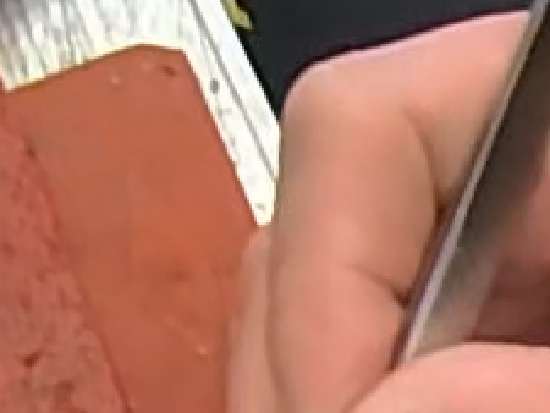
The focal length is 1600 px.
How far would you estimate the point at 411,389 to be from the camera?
0.180 metres

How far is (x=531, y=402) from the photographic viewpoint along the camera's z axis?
18.2 cm

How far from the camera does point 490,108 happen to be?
0.619 ft

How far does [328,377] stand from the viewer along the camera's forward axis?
0.183m

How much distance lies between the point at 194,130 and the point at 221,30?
0.023m

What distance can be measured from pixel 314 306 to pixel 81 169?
102mm

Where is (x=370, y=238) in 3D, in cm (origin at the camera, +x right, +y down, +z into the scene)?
(1.1, 0.4, 18.5)

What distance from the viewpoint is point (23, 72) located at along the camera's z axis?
0.977ft

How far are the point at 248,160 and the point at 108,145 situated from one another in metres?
0.025

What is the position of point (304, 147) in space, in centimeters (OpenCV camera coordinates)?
(0.3, -0.7, 19.0)

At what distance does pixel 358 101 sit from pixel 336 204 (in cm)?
1.3

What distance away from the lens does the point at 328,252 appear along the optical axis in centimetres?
18.5

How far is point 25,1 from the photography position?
0.303m

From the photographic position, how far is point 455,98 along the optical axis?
0.619 ft

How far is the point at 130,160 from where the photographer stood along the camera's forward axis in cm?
27.8

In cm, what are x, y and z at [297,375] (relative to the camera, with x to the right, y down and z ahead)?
(0.2, 1.9, 18.5)
